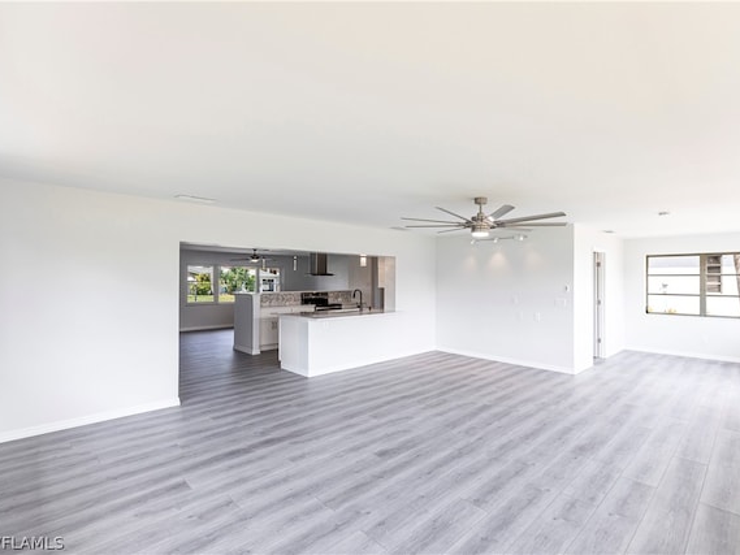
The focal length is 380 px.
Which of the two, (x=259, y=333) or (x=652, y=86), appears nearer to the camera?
(x=652, y=86)

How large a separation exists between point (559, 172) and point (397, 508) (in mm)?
2919

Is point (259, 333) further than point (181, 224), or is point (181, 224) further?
point (259, 333)

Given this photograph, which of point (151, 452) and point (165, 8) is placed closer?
point (165, 8)

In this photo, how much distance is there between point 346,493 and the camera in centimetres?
273

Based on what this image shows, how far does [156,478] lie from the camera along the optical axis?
9.75ft

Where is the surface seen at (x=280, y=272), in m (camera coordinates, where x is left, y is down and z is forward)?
(3.03, -0.17, 13.14)

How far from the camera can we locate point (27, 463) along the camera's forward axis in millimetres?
3263

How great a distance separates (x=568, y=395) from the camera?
4.84m

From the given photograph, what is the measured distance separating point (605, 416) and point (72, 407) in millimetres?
5700

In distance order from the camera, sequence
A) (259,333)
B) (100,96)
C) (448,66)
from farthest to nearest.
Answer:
(259,333)
(100,96)
(448,66)

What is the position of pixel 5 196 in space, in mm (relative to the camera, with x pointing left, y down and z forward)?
(3404, -756, 3729)

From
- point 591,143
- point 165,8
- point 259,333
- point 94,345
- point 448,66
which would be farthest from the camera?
point 259,333

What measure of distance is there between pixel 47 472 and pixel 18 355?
4.35 feet

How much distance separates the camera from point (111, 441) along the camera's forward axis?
3667 millimetres

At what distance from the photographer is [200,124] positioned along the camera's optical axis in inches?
92.3

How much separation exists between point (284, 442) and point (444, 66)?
3.32m

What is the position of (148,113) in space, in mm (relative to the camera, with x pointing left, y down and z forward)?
(1245, -928, 2211)

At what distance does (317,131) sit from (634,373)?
6313mm

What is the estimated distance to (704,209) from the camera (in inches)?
182

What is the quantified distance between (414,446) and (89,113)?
3.40 metres

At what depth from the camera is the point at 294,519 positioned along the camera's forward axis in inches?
96.4

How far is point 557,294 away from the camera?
6.08 meters
